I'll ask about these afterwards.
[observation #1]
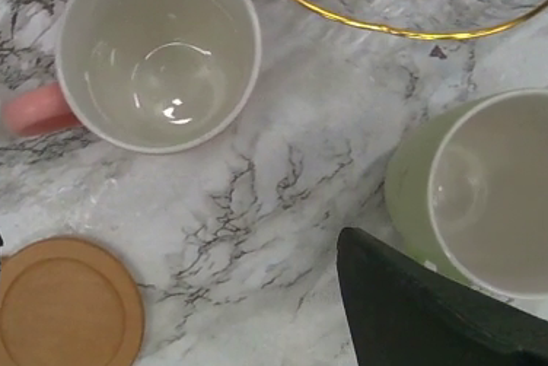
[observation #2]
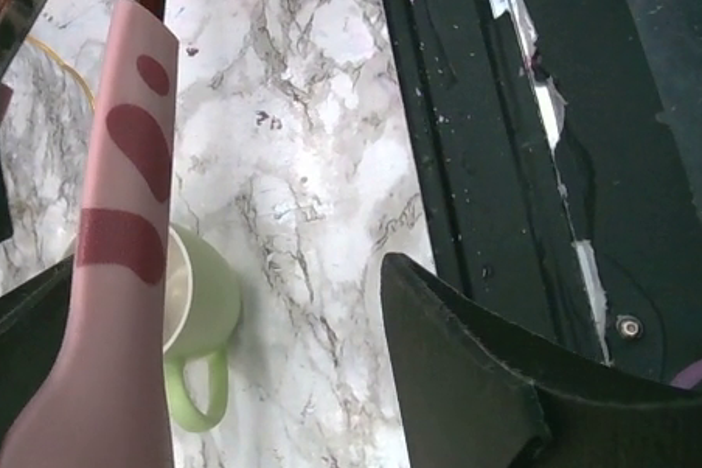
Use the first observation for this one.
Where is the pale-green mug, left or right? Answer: right
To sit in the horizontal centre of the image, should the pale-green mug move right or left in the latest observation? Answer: right
